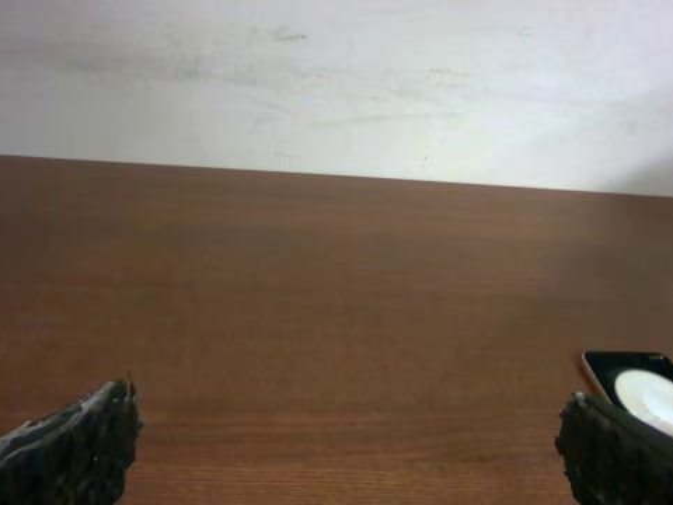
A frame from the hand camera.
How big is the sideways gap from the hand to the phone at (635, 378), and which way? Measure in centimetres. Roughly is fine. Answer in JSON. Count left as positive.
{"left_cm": -21}
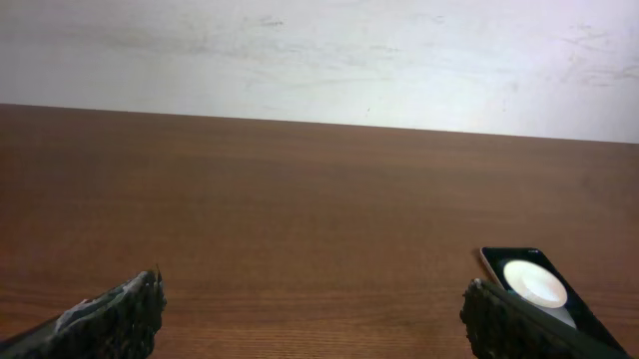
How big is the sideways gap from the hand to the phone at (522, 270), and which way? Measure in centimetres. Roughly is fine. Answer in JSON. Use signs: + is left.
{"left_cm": -21}
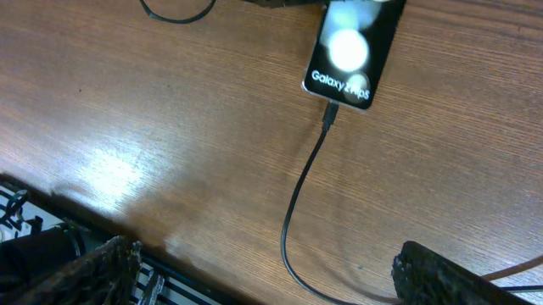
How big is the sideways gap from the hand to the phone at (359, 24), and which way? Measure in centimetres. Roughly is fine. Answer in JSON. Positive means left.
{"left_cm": -8}
